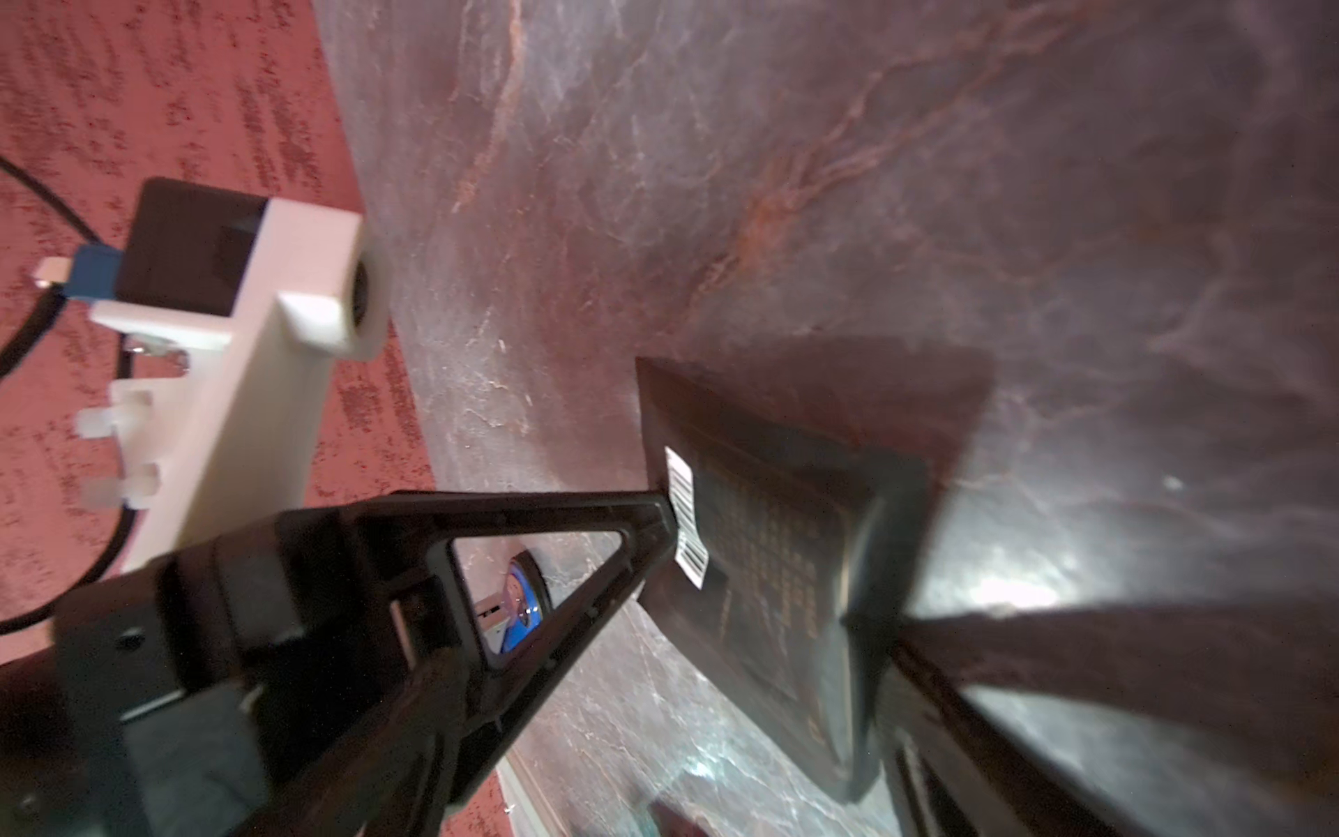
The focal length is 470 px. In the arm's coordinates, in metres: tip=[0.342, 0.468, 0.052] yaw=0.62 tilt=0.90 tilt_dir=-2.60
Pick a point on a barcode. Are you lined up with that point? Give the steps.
Barcode: pixel (690, 553)
Going straight down, the gripper lands at: (779, 592)
Error right in the image ≈ -0.027 m
Error up in the image ≈ -0.003 m
Image right, in the arm's axes = (cos(yaw), sin(yaw)) = (cos(0.62), sin(0.62)) = (0.814, 0.581)
Image up, in the arm's axes = (-sin(yaw), cos(yaw)) = (-0.581, 0.814)
Move = error right × image right + error up × image up = -0.027 × (0.814, 0.581) + (-0.003) × (-0.581, 0.814) = (-0.020, -0.018) m
New position = tip + move = (0.342, 0.468) + (-0.020, -0.018) = (0.322, 0.450) m
Distance to move = √((-0.020)² + (-0.018)²) = 0.027 m
Lined up (within 0.02 m)? 0.027 ≥ 0.02, so no
